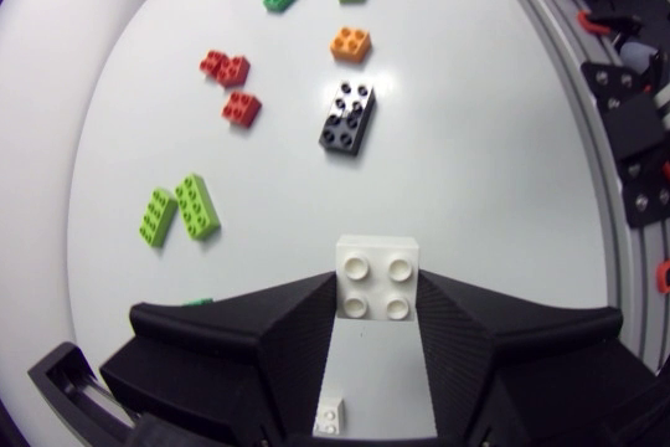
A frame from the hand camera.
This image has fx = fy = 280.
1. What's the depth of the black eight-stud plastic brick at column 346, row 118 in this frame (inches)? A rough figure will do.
about 9 inches
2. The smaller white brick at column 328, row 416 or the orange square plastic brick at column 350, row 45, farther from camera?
the orange square plastic brick
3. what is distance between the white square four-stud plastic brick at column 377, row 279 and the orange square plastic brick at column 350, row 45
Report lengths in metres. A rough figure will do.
about 0.24 metres
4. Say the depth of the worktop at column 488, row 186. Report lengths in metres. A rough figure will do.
about 0.22 metres
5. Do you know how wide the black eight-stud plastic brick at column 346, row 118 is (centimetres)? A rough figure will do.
about 3 centimetres
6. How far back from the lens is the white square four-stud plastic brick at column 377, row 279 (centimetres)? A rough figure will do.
about 10 centimetres
